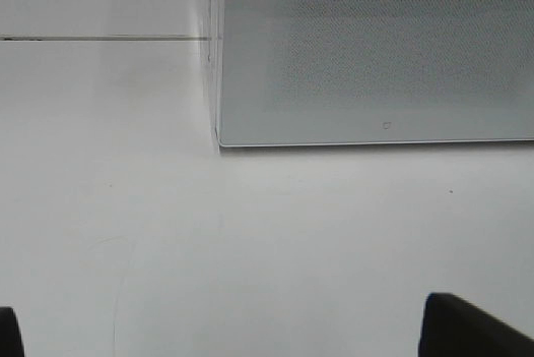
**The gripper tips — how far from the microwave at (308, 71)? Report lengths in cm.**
40.7 cm

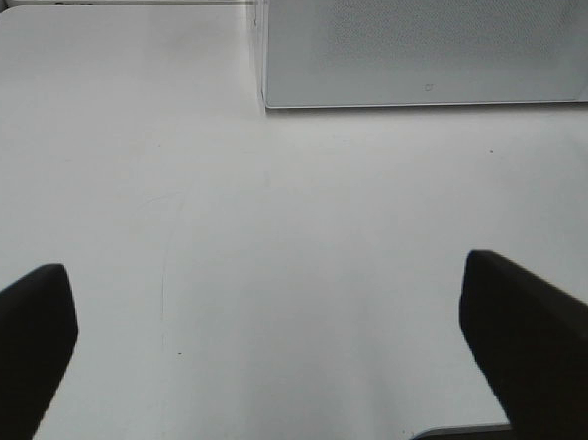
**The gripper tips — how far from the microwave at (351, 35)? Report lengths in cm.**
40.7 cm

